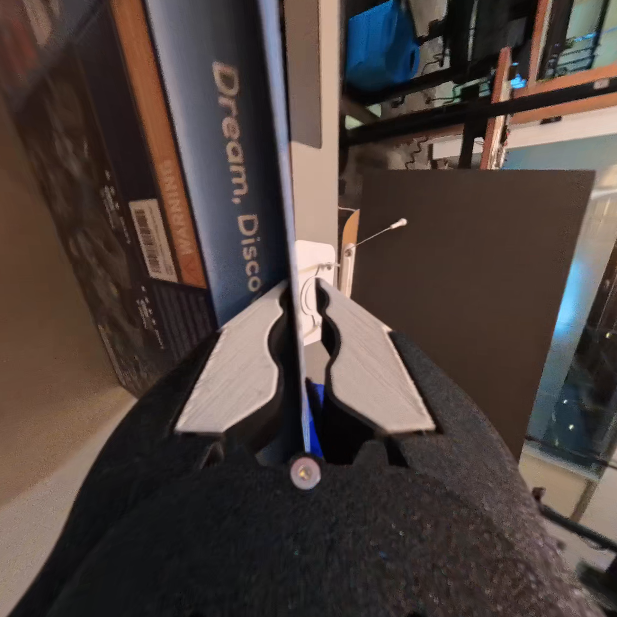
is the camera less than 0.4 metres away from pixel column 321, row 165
No.

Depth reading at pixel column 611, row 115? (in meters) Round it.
2.3 metres.

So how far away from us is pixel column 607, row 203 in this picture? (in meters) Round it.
2.5 metres.

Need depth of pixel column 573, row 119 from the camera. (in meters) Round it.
2.4 metres.

